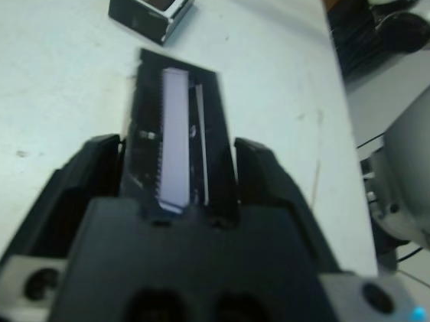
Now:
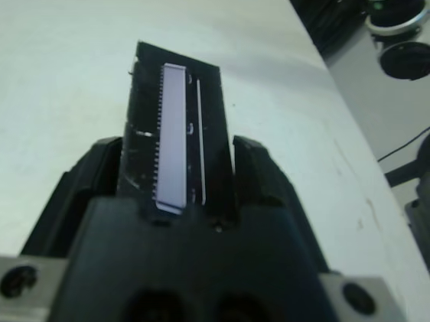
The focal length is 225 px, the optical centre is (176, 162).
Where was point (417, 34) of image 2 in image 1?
[411, 4]
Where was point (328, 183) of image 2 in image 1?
[286, 87]
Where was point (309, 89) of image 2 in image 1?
[305, 36]
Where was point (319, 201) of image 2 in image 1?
[271, 91]
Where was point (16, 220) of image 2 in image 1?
[27, 1]
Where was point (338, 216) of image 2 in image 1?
[284, 105]
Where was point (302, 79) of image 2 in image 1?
[302, 29]
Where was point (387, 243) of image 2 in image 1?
[324, 139]
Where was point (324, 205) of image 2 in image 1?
[274, 95]
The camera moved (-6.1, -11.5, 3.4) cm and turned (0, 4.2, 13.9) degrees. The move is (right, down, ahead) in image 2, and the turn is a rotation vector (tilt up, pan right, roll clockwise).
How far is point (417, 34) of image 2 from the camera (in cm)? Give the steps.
Match in image 1: (411, 4)
Lens distortion: too large to triangulate
Depth by eye ≈ 24.7 cm
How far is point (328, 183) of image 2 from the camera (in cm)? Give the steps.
Match in image 1: (286, 87)
Lens distortion: small
Without the rotation = (286, 87) rotated by (0, -4.2, -13.9) degrees = (246, 68)
Disparity in y = 68 − 183 = -115 px
Pixels from centre = 68 − 162 = -94 px
Depth = (focal length × move down − pixels from centre × move ahead) / disparity = (225 × (-11.5) − (-94) × 3.4) / (-115) = (-2587.5 − (-319.6)) / (-115) = -2267.9 / (-115) = 19.7 cm
